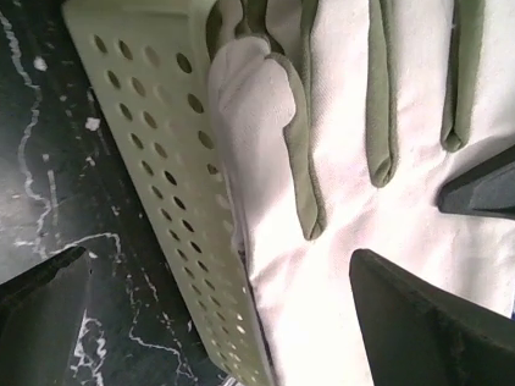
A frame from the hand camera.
> If the gripper was sweeping rightward in the camera view to line up with the glove at (343, 138) and stopped now, which describes its error, stopped short or overshot?
stopped short
> Should someone behind the camera, looking the same way, grab the basket at (137, 26) with their right or left hand if they want to reach across their body?
right
> Suppose a check flags an error unless the glove at (343, 138) sits left of the gripper from the camera's view. Would the check pass?
no
